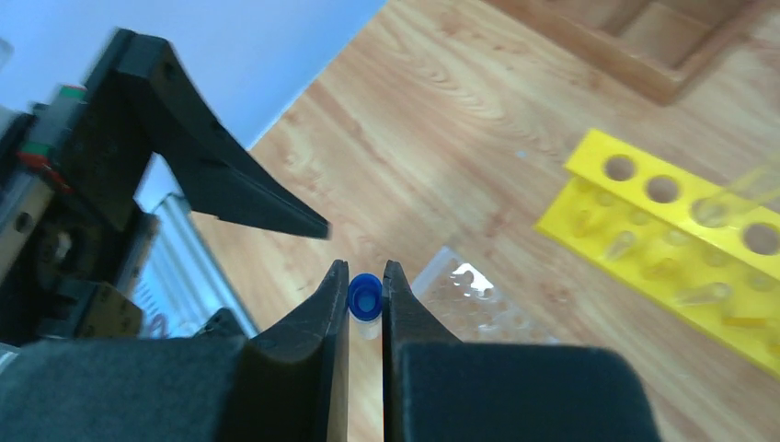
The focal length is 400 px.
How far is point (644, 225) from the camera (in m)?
0.348
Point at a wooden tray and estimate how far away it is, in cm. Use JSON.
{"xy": [651, 40], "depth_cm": 39.4}
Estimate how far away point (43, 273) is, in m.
0.132
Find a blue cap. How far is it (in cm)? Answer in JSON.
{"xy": [364, 294], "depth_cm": 12.4}
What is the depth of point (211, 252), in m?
0.535
